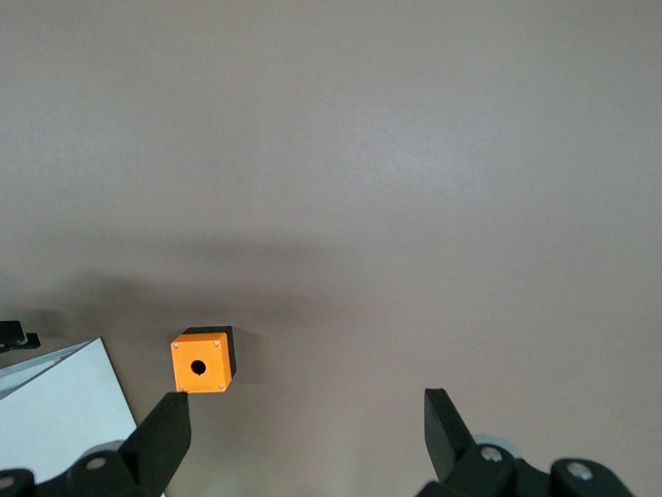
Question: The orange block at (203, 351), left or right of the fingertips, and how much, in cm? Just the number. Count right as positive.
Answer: -16.8

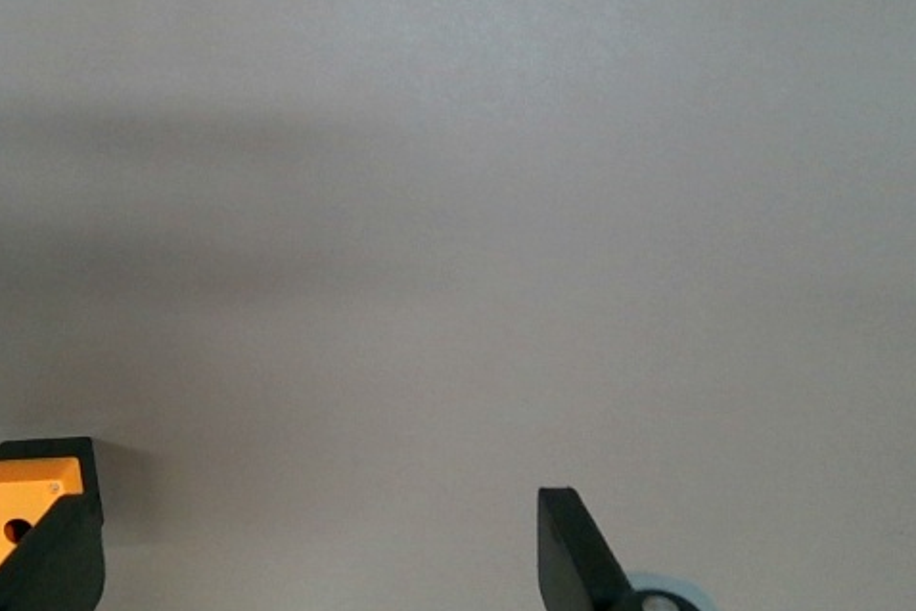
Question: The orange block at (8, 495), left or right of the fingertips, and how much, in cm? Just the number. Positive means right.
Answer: -23.5

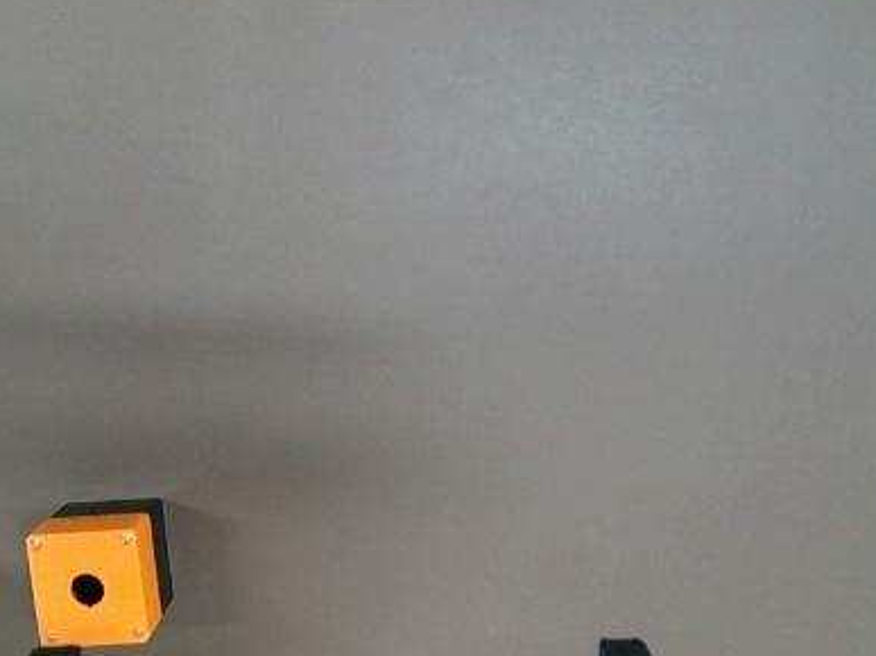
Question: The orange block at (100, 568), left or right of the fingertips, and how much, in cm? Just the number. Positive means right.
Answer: -17.6

